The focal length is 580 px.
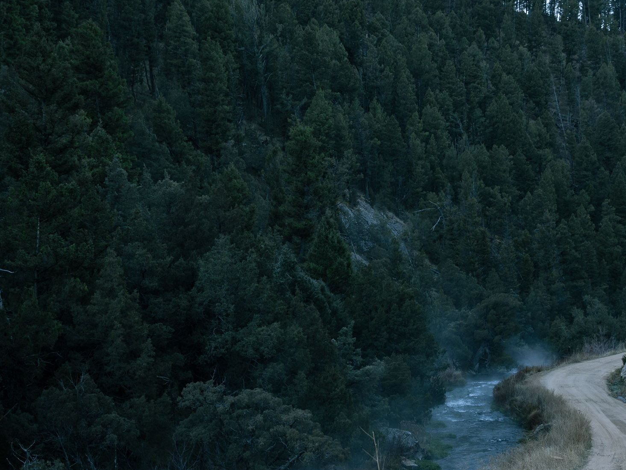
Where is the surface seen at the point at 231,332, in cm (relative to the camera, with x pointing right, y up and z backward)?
(-328, -398, -2372)

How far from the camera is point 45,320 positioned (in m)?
19.3

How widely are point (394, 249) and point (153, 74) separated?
3557cm

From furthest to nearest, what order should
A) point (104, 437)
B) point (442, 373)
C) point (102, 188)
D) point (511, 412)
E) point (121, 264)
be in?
point (442, 373), point (511, 412), point (102, 188), point (121, 264), point (104, 437)

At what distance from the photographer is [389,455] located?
2606 centimetres

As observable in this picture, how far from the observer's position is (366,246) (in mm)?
57225

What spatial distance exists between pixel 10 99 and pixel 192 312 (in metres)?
13.3

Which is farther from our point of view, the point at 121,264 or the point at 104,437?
the point at 121,264

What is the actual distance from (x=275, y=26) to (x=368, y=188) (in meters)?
25.0

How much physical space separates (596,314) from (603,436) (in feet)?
152

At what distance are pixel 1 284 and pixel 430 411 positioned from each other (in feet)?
82.3

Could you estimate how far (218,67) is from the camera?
185 ft

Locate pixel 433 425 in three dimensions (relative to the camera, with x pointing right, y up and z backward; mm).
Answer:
(7322, -11521, -34656)

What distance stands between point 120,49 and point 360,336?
47.6m

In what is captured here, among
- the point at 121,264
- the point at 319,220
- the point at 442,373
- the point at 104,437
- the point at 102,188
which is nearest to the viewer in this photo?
the point at 104,437

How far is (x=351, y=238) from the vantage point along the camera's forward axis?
56.6 metres

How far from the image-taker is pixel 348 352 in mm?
29689

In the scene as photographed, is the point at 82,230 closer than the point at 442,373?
Yes

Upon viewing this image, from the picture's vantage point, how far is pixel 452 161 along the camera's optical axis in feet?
256

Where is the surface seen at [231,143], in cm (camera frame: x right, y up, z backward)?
(-778, 877, -5650)

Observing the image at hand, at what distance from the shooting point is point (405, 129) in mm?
78090

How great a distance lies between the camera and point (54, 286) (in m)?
21.8

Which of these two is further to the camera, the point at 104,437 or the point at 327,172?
the point at 327,172
